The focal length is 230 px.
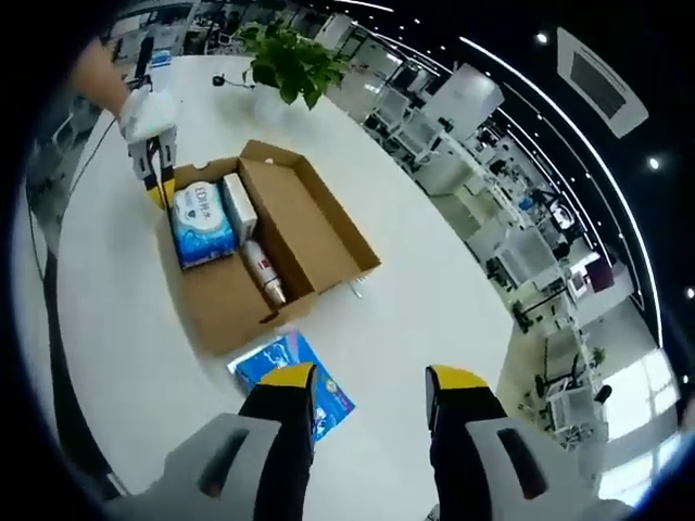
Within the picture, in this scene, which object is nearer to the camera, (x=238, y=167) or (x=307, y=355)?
(x=307, y=355)

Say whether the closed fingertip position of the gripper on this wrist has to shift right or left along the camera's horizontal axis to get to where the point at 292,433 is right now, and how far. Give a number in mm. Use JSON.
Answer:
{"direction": "left", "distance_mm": 36}

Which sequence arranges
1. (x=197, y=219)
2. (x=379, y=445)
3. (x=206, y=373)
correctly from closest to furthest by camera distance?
(x=206, y=373)
(x=197, y=219)
(x=379, y=445)

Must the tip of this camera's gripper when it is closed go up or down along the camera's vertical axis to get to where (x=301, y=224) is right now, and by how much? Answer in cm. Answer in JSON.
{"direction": "up", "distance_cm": 12.4}

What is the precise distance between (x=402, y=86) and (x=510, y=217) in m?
4.606

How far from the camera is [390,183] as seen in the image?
0.808m

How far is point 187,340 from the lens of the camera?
236 mm

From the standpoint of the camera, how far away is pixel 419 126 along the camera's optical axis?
2477mm

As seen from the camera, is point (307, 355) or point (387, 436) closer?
point (307, 355)

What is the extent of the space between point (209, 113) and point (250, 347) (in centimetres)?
72.1

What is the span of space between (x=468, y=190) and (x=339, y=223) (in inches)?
185.68

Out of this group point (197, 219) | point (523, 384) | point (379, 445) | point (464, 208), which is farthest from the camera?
point (464, 208)

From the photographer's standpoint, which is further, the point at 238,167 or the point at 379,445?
the point at 238,167

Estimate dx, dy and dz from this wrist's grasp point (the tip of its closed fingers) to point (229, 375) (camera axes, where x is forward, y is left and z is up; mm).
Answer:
(122, 199, -96)

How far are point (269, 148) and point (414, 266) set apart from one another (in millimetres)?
456

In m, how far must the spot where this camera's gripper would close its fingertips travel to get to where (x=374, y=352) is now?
0.292

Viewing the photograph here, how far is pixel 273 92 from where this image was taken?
0.527 metres

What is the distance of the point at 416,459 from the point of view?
30.9 cm

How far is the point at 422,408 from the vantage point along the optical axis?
38.3 centimetres

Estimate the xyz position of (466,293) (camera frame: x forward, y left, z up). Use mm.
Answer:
(698, -330, -93)

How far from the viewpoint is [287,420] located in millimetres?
63

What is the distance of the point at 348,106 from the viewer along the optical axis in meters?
3.260

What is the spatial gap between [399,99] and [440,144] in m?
0.850

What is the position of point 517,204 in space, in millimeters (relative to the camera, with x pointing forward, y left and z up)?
(4324, -3499, 1401)

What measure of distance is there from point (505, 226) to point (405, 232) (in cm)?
242.1

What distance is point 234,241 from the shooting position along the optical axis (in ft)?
1.034

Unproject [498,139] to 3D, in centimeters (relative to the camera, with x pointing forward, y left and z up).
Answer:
(447.4, -339.3, 320.7)
